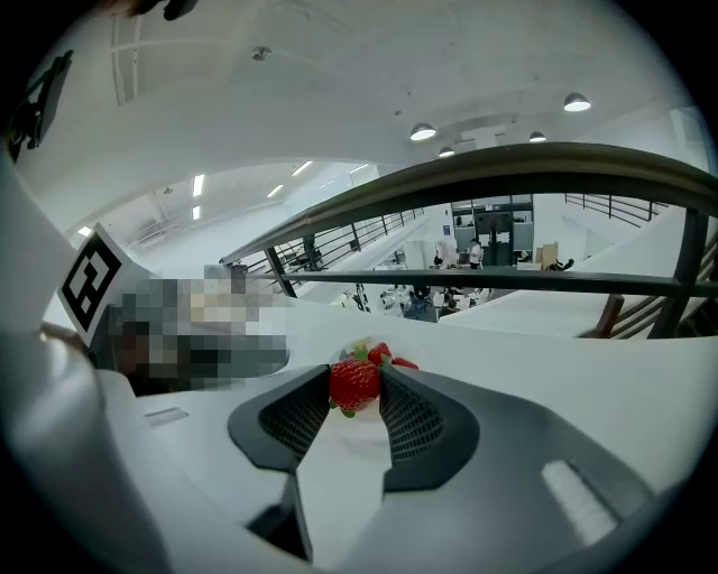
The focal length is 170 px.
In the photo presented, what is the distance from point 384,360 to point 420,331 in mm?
101

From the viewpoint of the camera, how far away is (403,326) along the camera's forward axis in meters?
0.289

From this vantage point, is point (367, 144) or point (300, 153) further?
point (367, 144)

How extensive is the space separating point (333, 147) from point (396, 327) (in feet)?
12.582

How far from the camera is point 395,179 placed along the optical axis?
28.7 cm

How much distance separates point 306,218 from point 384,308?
14.423ft

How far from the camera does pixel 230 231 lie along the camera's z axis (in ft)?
19.516

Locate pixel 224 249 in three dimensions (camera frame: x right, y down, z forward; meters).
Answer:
(-5.355, -1.441, 5.927)

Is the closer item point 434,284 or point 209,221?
point 434,284

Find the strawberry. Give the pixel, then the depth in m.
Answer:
(355,383), 0.094 m

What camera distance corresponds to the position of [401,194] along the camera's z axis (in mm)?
295

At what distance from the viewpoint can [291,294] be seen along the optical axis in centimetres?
93.6

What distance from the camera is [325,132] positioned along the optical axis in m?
2.586

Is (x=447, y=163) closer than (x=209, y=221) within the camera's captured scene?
Yes

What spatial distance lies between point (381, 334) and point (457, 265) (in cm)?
843.7

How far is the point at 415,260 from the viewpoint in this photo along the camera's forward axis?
7.795 m

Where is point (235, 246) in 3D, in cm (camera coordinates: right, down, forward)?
(-504.1, -161.2, 619.0)

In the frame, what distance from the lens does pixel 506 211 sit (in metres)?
5.192
